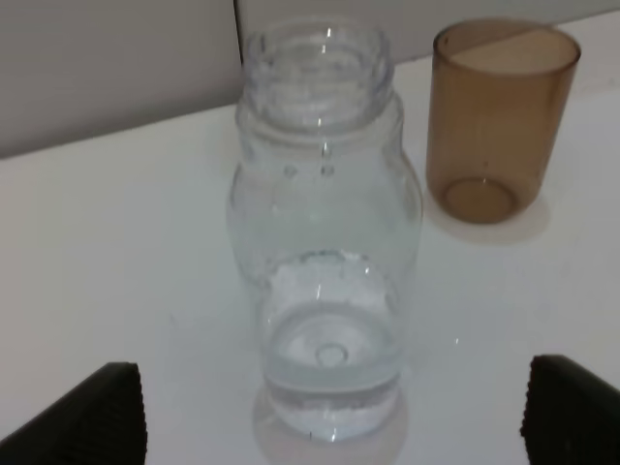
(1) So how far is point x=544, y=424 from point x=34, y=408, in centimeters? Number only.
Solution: 24.4
